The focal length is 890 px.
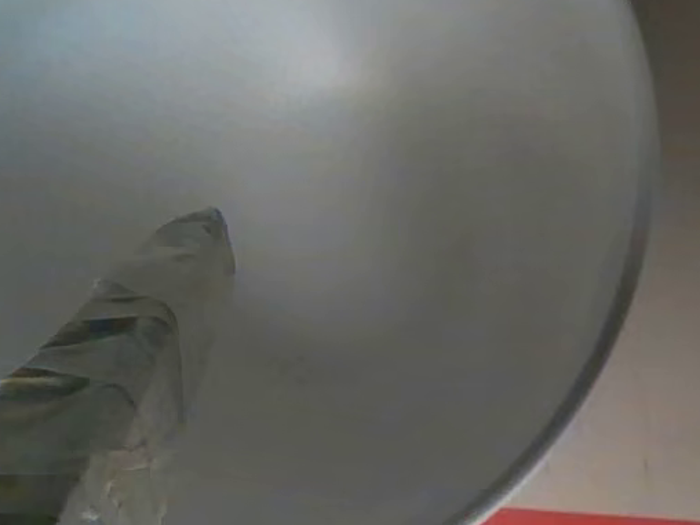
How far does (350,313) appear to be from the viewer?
17.0 centimetres

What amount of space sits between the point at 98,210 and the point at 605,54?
93mm

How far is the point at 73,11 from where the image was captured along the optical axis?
16.5 centimetres

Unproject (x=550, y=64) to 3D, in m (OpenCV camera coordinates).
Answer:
(0.033, -0.032, 0.142)

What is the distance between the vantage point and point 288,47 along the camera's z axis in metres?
0.174

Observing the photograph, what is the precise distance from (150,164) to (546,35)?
3.04 inches

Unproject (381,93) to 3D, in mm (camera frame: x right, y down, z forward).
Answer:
(7, -32, 172)

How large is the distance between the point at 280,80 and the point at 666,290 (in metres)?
0.085

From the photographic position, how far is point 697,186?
168 mm

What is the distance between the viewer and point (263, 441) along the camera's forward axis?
15.2cm

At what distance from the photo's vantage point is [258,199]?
0.179 metres

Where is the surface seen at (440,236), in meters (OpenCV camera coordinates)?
(0.017, -0.005, 0.166)

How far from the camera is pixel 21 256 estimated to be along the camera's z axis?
0.158m

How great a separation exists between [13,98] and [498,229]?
0.086m

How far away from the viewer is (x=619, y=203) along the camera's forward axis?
4.91 inches

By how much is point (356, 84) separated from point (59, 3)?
53 millimetres

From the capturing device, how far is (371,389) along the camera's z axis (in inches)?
6.24

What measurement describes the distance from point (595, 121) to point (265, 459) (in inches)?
2.96
